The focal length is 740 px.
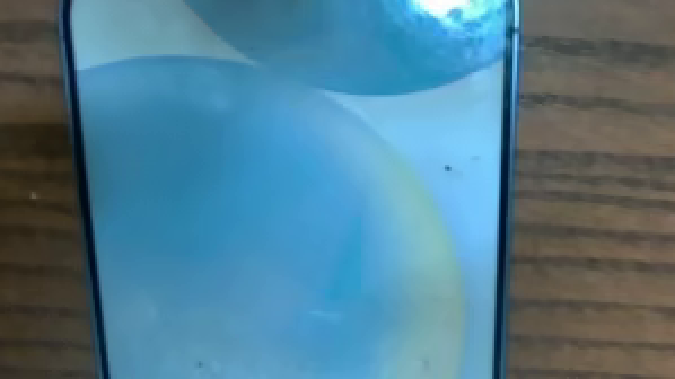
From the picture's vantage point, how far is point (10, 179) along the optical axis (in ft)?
0.445

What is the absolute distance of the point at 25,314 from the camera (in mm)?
142

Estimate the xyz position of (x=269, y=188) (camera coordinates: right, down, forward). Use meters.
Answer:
(-0.012, 0.000, 0.129)

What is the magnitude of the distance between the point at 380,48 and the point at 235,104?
0.086 feet

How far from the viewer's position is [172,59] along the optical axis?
4.83 inches

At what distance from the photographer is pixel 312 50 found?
12.3 centimetres

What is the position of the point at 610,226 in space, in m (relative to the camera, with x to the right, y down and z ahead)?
(0.054, 0.007, 0.143)

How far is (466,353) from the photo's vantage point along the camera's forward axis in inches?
5.45

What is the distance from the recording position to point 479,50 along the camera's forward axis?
0.123 meters

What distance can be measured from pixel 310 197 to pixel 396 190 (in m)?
0.015

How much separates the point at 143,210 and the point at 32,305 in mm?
33

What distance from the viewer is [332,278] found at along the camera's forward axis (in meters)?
0.134

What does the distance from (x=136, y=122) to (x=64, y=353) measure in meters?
0.051

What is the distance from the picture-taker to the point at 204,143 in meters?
0.127

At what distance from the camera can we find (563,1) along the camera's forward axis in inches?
5.18

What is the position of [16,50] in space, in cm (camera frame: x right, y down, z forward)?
(-5.6, -2.4, 13.0)

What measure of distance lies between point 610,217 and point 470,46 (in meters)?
0.047
